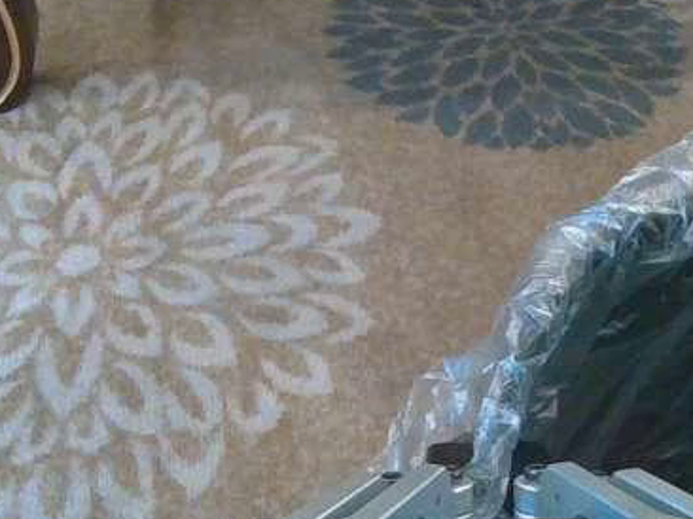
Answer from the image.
distance camera the point at (644, 213)
1. 0.404 metres
2. 0.200 metres
3. 1.654 metres
4. 0.818 metres
2
Taking depth into account, what's the distance between the point at (144, 10) and the point at (290, 118)?
1. 0.081 metres
2. 0.137 metres
3. 0.232 metres
3
depth of the point at (309, 228)
1. 1.106 metres
2. 0.610 metres
2
Which has the larger distance to the camera, the point at (144, 10) or the point at (233, 150)?
1. the point at (233, 150)
2. the point at (144, 10)
2
Camera-to-point at (557, 160) range?
1. 0.651 metres
2. 0.340 metres
1
Can you measure the point at (182, 46) to the point at (309, 228)?
1. 0.277 metres
2. 0.179 metres
3. 0.428 metres
4. 0.663 metres
1
